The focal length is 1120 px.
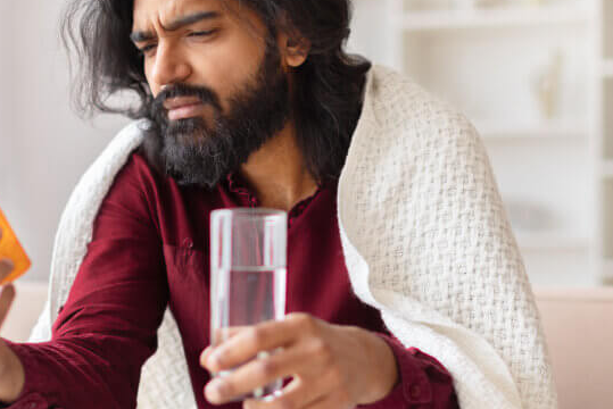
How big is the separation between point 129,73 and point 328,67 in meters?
0.29

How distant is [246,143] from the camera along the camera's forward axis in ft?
4.70

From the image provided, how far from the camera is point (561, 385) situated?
161 cm

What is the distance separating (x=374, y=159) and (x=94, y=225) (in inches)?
14.7

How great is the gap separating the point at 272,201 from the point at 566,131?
7.95 feet

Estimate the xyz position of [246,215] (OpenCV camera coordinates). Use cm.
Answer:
(-5, 1, 89)

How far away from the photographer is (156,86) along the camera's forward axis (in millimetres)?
1419

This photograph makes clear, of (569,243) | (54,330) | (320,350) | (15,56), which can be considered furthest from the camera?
(569,243)

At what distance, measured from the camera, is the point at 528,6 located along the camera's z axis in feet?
12.6

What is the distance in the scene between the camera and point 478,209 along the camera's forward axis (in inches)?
52.6

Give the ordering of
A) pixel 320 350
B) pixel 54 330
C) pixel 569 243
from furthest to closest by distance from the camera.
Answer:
pixel 569 243, pixel 54 330, pixel 320 350

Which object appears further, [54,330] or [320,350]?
[54,330]

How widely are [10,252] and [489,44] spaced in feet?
10.5

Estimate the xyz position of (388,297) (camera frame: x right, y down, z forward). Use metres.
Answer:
(0.09, 0.11, 1.30)

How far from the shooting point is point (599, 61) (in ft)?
12.1

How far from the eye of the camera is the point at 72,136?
126 inches

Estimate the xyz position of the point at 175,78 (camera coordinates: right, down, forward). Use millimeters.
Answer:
(-166, -160, 1418)

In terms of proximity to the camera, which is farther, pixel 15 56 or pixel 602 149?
pixel 602 149

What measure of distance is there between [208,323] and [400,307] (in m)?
0.25

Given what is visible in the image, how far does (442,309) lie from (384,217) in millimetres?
133

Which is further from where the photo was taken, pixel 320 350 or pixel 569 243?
pixel 569 243

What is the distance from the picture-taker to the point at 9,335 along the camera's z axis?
1.81 meters

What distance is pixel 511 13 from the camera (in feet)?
12.4
